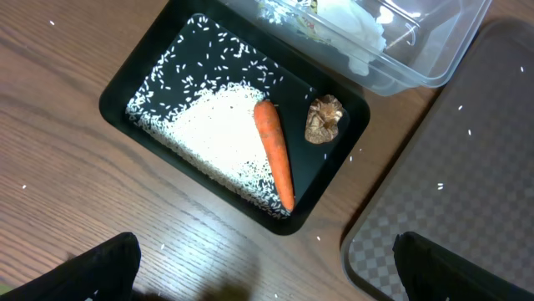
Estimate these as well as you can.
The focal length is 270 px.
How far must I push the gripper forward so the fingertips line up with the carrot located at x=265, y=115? ~24.0 cm
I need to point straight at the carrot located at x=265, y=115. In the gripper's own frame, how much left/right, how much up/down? left by 0.4 cm, down by 3.3 cm
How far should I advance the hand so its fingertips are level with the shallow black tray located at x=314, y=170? ~22.9 cm
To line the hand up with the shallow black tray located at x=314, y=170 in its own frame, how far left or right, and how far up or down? right by 5.8 cm, down by 10.3 cm
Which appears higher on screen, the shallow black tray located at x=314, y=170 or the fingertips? the shallow black tray located at x=314, y=170
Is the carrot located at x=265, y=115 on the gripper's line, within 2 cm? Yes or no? no
